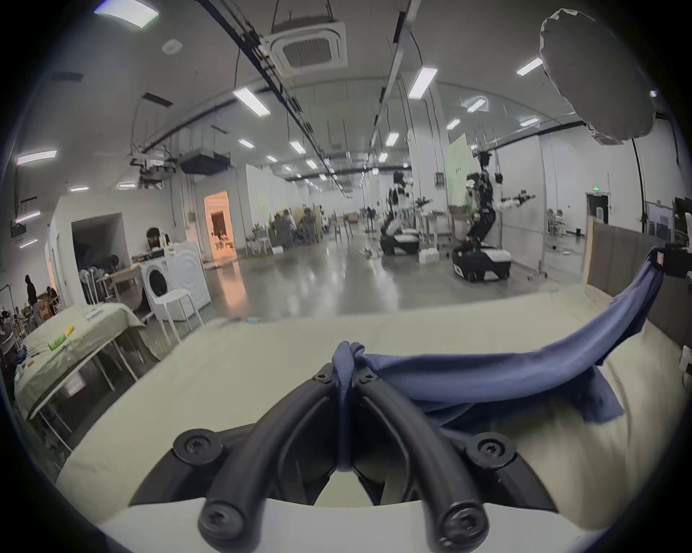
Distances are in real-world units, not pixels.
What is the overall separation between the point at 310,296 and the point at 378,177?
599.0cm

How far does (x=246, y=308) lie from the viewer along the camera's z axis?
2151 mm

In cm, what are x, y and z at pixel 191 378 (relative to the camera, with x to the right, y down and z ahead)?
(-42.7, 27.8, 41.4)

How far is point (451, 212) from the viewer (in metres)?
3.090

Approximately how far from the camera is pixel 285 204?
23.012 feet

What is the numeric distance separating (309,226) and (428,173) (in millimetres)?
4077

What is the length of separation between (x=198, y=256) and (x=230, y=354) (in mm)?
2166

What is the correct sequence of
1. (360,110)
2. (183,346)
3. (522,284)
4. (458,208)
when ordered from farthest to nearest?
(360,110) > (458,208) > (522,284) > (183,346)

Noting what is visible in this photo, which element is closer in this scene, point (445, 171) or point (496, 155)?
point (496, 155)

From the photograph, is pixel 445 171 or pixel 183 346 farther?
pixel 445 171

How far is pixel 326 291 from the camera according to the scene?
244.1 centimetres

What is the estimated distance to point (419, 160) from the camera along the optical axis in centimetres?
496.1

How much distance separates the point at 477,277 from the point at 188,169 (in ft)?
25.182

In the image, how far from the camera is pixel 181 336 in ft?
4.931

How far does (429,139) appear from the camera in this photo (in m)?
4.673

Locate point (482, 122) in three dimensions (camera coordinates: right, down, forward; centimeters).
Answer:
(574.6, -651.5, 568.1)

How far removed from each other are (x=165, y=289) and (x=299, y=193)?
6.427 m

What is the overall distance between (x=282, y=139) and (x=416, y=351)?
883.9cm

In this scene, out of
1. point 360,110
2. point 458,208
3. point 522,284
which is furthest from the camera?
point 360,110

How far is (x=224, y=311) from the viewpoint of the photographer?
6.923 ft

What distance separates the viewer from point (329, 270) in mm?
3293

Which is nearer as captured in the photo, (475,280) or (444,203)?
(475,280)

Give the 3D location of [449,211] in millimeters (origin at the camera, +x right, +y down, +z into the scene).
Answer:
(1785, -1130, 3125)
